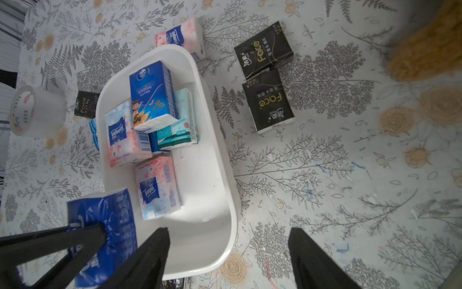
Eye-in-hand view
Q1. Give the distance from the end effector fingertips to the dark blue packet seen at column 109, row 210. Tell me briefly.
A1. I estimate 11.7 cm.

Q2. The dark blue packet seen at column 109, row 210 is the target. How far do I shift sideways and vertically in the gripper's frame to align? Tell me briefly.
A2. You'd move 10.7 cm to the left and 2.5 cm down.

